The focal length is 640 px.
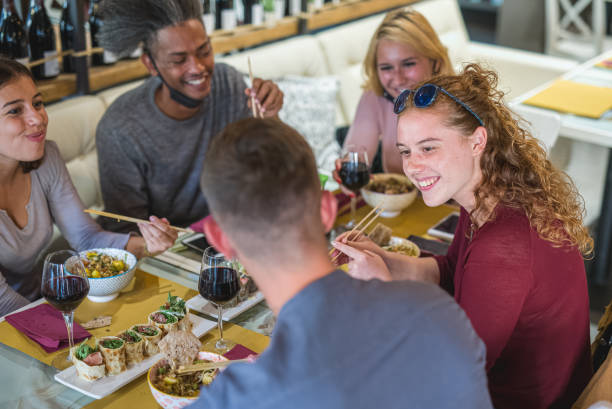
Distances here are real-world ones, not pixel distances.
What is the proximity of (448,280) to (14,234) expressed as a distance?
4.11ft

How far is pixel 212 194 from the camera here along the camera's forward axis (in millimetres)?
893

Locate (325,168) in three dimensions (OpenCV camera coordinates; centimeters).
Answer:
(10, -19, 336)

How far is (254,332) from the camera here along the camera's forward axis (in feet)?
4.90

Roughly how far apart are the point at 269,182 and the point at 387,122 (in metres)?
1.96

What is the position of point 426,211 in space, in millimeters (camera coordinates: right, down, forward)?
(415, 24, 2205)

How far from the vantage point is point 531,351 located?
1378mm

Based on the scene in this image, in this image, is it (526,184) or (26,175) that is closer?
(526,184)

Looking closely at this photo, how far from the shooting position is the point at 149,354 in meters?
1.39

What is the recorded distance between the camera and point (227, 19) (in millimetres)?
3432

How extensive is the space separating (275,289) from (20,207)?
4.29ft

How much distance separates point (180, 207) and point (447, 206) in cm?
106

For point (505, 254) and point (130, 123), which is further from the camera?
point (130, 123)

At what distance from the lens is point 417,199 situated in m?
2.30

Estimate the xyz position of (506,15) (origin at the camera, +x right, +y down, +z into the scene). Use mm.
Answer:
(2161, -2037, 6895)

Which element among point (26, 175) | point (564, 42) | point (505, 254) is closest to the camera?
point (505, 254)

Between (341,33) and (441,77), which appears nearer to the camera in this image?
(441,77)

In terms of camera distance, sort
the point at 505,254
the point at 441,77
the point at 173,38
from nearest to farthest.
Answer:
1. the point at 505,254
2. the point at 441,77
3. the point at 173,38

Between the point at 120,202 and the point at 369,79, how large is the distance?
1166 mm

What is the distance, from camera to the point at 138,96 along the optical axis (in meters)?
2.44

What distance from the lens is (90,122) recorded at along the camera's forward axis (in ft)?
8.73

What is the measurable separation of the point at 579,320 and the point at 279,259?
84 cm

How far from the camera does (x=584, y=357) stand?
1487mm
